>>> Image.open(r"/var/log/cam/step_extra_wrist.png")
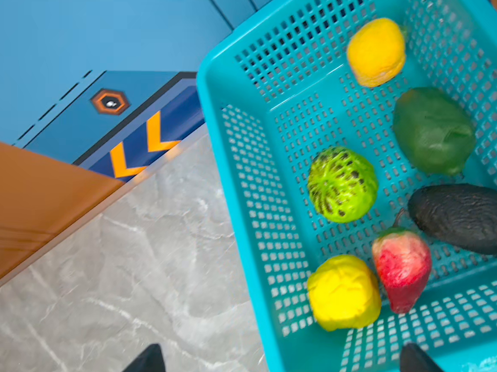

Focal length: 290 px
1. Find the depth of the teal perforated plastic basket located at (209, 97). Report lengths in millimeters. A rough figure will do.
332
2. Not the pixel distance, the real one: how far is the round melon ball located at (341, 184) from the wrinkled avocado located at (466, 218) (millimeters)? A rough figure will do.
107
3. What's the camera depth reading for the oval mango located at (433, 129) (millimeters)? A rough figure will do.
243
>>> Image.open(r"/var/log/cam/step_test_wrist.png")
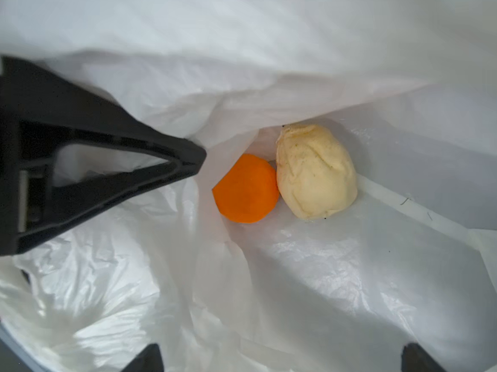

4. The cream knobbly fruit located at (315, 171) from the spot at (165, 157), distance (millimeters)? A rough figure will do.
131
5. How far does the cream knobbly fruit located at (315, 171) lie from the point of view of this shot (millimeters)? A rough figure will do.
224
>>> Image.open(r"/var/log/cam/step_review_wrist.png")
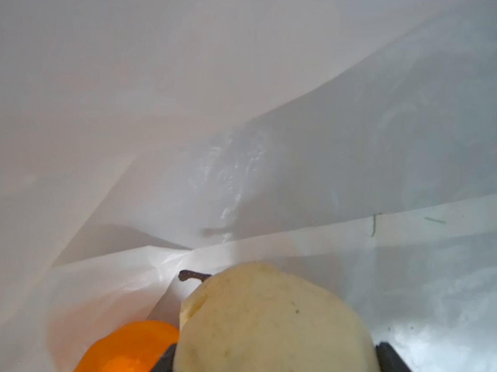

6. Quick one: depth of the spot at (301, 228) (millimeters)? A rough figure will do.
137
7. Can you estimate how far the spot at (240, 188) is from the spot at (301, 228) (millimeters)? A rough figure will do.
37
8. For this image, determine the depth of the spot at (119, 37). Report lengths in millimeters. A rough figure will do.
182
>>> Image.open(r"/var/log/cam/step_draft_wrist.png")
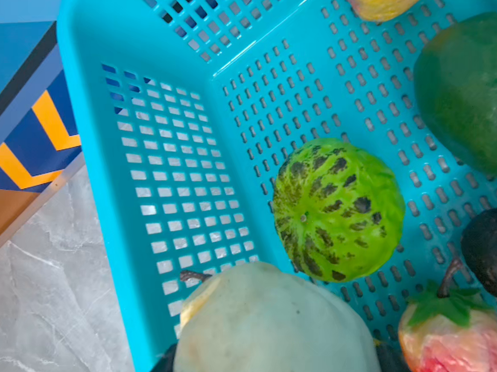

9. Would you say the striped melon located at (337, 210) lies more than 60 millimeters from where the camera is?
Yes
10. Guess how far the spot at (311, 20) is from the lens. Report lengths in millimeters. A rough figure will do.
221
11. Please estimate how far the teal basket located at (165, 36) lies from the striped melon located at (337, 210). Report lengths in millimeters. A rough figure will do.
182
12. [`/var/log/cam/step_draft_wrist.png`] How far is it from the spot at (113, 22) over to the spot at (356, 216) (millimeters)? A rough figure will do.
196
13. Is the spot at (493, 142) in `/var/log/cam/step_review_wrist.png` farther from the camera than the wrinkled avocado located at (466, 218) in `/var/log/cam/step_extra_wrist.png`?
No
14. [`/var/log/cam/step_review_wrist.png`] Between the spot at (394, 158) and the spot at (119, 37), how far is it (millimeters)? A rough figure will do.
168
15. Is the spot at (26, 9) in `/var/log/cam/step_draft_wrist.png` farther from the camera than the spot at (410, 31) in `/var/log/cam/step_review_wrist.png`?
Yes
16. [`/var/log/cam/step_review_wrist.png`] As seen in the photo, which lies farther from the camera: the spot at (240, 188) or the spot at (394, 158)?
spot at (240, 188)
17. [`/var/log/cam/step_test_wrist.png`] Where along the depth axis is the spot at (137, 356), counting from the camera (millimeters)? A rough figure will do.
88
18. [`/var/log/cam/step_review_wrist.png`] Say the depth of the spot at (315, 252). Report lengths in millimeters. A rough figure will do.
134
